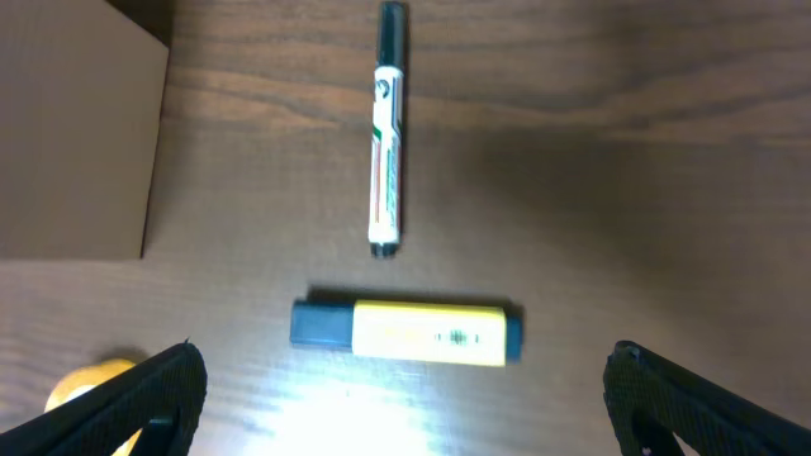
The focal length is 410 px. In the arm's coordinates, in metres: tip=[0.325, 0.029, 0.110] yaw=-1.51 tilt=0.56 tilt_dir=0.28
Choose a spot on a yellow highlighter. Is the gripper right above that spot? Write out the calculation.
Yellow highlighter: at (444, 333)
Spot straight below the gripper: (432, 323)
Offset right in the image ≈ 0.006 m
Offset up in the image ≈ -0.004 m
Image right, in the arm's axes = (cos(yaw), sin(yaw)) = (cos(-1.51), sin(-1.51)) = (0.061, -0.998)
Image up, in the arm's axes = (-sin(yaw), cos(yaw)) = (0.998, 0.061)
Move = offset right × image right + offset up × image up = 0.006 × (0.061, -0.998) + (-0.004) × (0.998, 0.061) = (-0.004, -0.006) m
Goal = tip + move = (0.325, 0.029) + (-0.004, -0.006) = (0.321, 0.023) m
Length of the move = √((-0.004)² + (-0.006)²) = 0.007 m
Lined up (within 0.02 m)? 0.007 < 0.02, so yes
